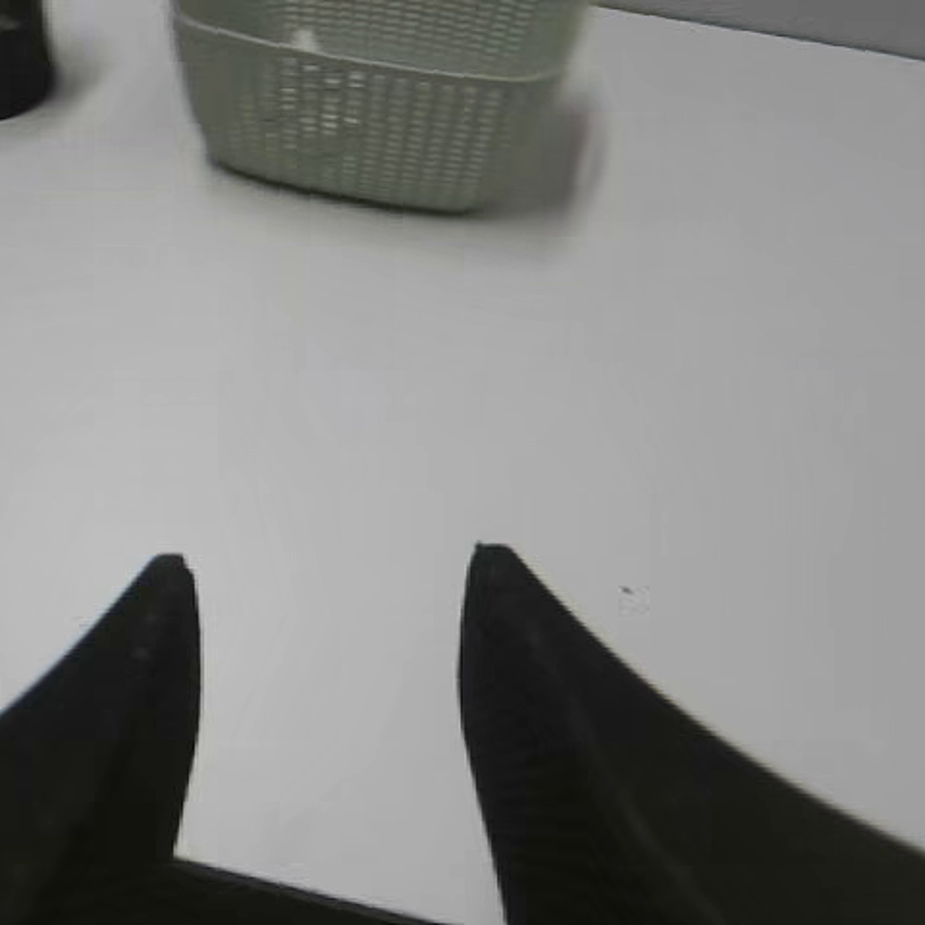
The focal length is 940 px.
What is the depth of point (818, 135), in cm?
55.4
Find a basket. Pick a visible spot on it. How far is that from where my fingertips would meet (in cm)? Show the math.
Where the fingertips would meet: pixel (335, 626), depth: about 12.1 cm
Basket: pixel (370, 85), depth: about 42.6 cm
Forward = object depth - fingertip depth = 42.6 - 12.1 = 30.5 cm
Right of the fingertips: about 1.3 cm
Down from the fingertips: about -17.9 cm
Total distance = sqrt(forward^2 + right^2 + down^2) = sqrt(30.5^2 + 1.3^2 + (-17.9)^2) = 35.4 cm
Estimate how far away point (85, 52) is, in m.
0.578
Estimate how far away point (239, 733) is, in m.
0.330
